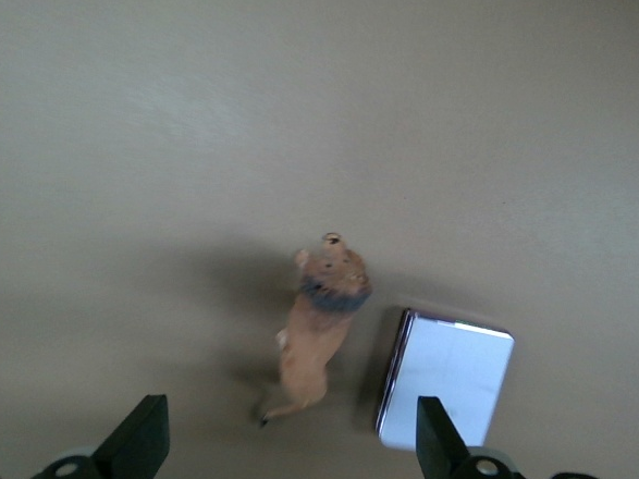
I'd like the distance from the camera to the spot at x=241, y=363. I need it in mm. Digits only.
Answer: 260
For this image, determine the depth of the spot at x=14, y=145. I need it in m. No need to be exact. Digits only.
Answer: 0.23
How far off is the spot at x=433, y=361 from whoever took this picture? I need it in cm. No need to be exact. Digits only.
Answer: 27
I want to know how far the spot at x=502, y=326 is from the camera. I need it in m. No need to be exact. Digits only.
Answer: 0.29
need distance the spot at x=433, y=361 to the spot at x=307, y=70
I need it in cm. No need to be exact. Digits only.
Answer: 19
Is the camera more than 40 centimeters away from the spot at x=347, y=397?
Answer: no
